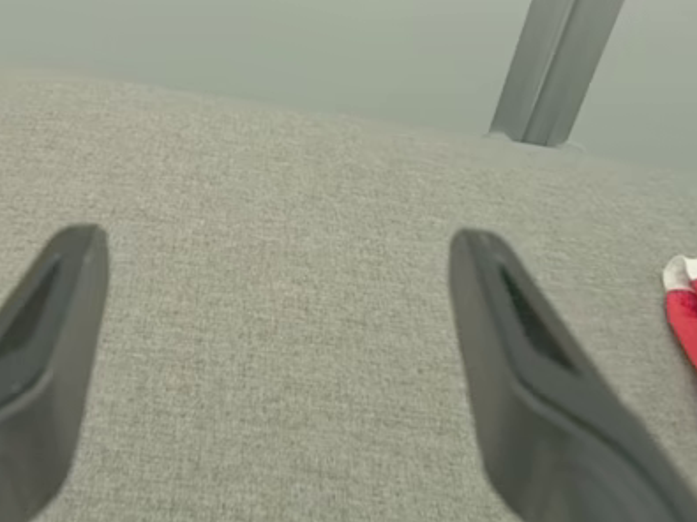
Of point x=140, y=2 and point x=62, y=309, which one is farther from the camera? My answer is point x=140, y=2.
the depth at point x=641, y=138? Its depth is about 81.9 centimetres.
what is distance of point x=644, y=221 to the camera 42.2 centimetres, roughly.
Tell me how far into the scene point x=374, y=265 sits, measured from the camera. It's roughly 34.1 centimetres from the lens.
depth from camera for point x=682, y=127 I'd estimate 81.5 centimetres.
